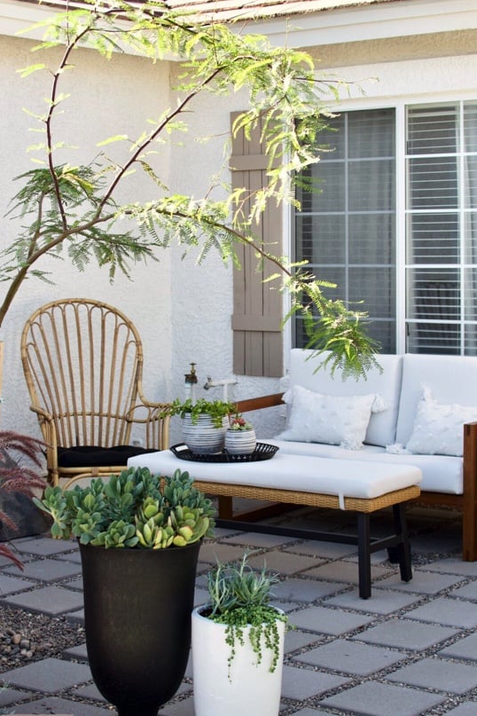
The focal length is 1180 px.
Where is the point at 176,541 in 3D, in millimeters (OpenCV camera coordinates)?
(-186, 553, 3546)

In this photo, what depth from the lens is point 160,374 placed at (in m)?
7.95

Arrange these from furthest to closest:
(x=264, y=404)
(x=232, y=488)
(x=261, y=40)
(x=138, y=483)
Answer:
(x=264, y=404), (x=232, y=488), (x=261, y=40), (x=138, y=483)

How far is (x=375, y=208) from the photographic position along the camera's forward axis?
715 cm

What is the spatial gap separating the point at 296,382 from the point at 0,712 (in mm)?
3739

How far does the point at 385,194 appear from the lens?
711 centimetres

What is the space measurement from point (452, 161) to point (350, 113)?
0.75 metres

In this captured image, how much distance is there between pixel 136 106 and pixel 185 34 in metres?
3.57

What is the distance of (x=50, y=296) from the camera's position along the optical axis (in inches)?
284

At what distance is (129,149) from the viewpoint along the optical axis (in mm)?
7779

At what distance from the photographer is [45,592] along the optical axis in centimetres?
536

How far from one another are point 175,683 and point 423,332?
12.6ft

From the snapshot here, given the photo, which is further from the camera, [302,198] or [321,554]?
[302,198]

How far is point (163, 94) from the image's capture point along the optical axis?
7.92 meters

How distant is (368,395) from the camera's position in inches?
267

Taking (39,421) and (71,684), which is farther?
(39,421)

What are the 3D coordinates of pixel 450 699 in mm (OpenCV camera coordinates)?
(718, 1155, 3988)

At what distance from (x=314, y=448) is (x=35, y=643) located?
243 centimetres

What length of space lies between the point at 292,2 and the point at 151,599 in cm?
448

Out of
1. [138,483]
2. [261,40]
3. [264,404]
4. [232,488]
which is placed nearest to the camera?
[138,483]

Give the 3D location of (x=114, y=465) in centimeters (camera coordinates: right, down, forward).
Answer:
(-69, 59, 651)

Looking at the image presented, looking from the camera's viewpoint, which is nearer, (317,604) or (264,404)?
(317,604)

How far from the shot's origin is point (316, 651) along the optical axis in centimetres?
453
